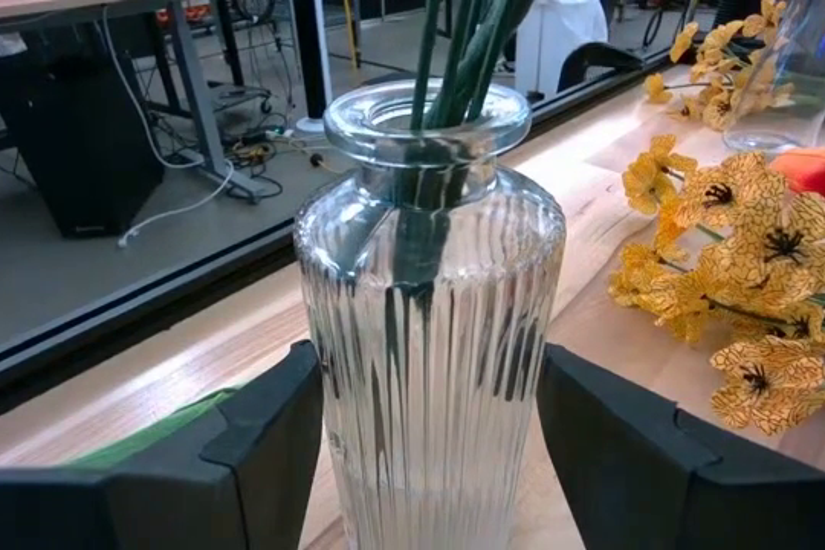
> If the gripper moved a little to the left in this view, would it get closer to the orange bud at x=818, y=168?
No
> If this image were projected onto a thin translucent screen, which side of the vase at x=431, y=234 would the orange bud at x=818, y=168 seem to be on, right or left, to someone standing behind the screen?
Left
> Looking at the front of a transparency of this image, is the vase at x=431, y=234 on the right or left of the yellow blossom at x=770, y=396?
Left
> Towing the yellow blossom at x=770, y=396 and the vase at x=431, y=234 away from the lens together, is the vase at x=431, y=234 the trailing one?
Yes
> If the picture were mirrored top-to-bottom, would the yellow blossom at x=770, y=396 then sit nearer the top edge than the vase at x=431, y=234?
Yes
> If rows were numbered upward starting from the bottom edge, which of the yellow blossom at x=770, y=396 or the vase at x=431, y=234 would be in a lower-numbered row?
The yellow blossom
